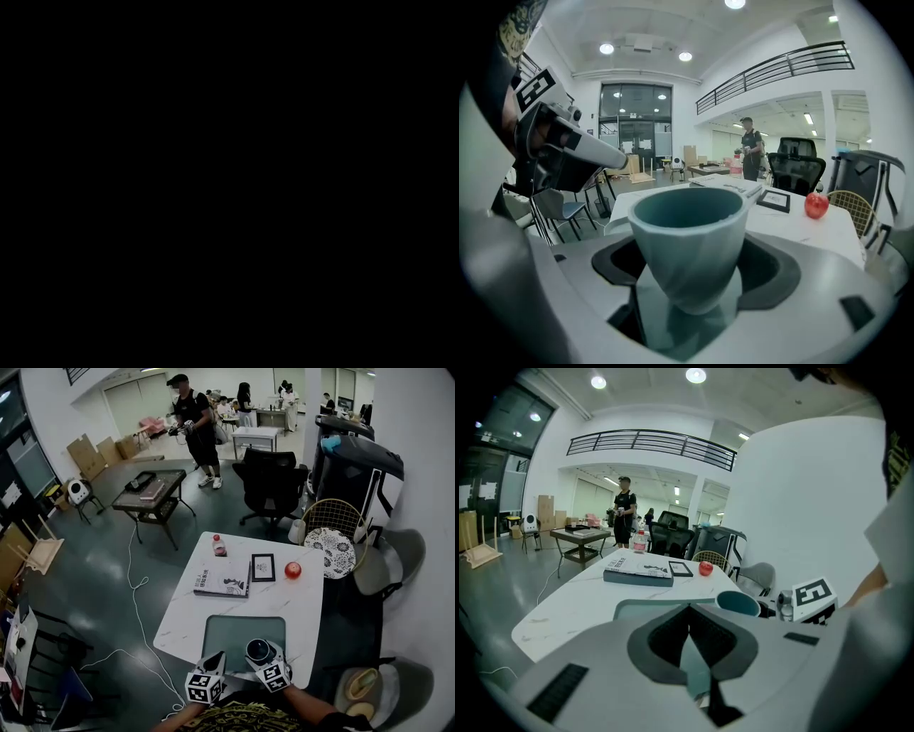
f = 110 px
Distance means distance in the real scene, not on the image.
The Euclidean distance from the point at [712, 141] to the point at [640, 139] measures 4.04 meters.
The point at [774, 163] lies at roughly 0.83 meters from the camera.
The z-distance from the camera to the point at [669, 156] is 5.71 meters.
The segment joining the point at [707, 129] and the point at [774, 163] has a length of 5.85 meters.
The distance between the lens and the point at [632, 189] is 2.69 meters.
